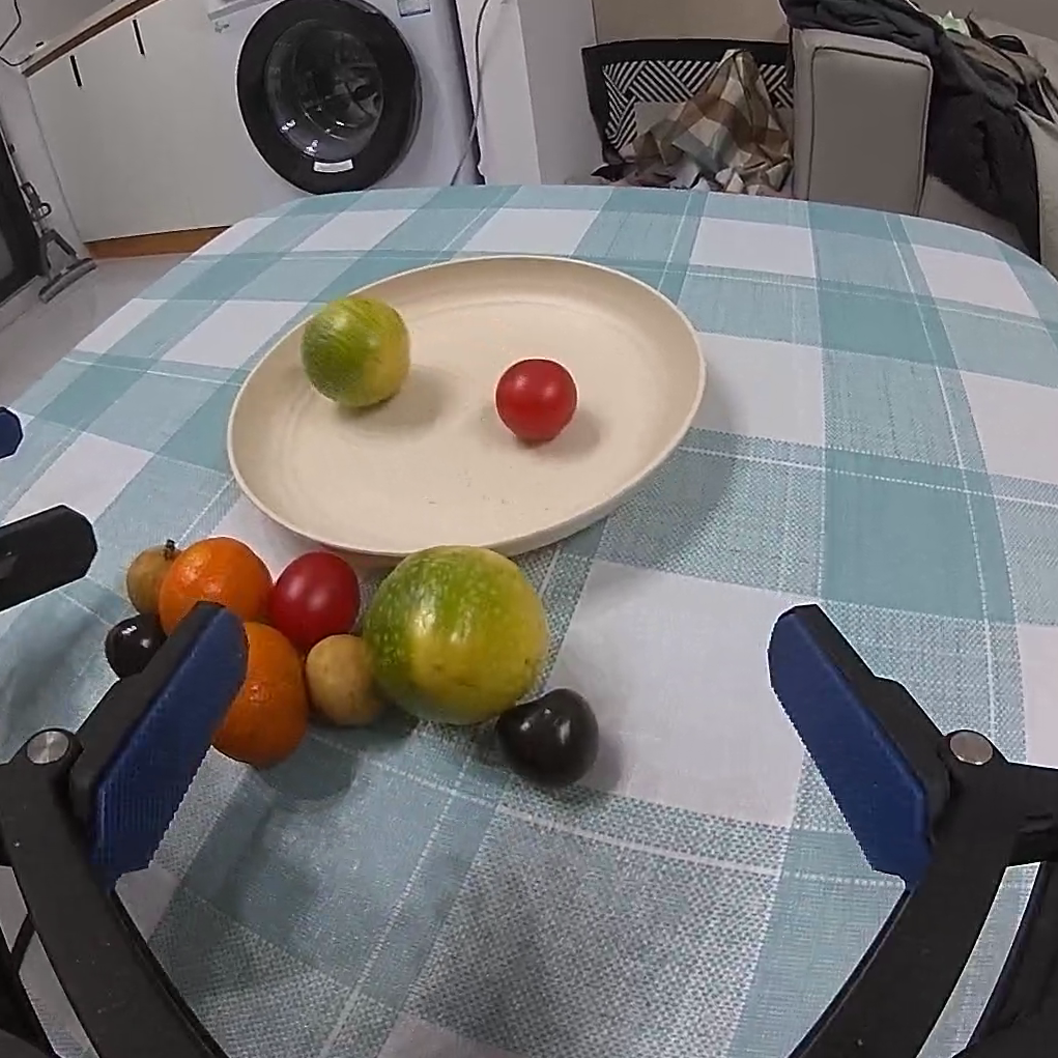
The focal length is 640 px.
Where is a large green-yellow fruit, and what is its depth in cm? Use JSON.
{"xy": [456, 633], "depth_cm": 13.8}
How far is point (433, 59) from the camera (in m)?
1.083
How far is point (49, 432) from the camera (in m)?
0.321
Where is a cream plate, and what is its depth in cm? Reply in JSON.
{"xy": [615, 312], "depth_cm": 29.7}
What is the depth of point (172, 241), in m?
1.817
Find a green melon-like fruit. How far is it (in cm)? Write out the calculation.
Location: (355, 364)
Opposite edges: (352, 410), (357, 297)
Apparent size = sqrt((357 - 352)^2 + (410 - 297)^2) = 113 px
Physical size: about 4.9 cm
Distance = focal length * physical size / apparent size = 640 * 4.9 / 113 = 27.8 cm
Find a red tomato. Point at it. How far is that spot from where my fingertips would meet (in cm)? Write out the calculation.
Where the fingertips would meet: pixel (514, 611), depth: about 12.9 cm
Red tomato: pixel (534, 397), depth: about 23.2 cm
Ahead = object depth - fingertip depth = 23.2 - 12.9 = 10.3 cm
Right of the fingertips: about 0.8 cm
Down from the fingertips: about -5.1 cm
Distance = sqrt(ahead^2 + right^2 + down^2) = sqrt(10.3^2 + 0.8^2 + (-5.1)^2) = 11.5 cm
